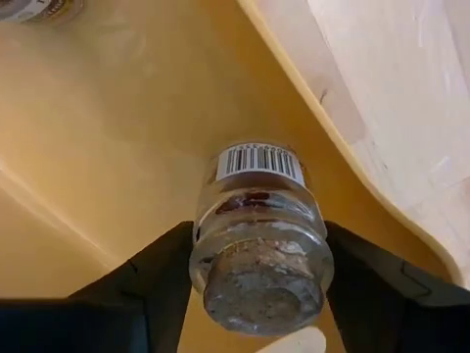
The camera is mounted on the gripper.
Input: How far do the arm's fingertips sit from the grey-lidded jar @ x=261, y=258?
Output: About 3.5 centimeters
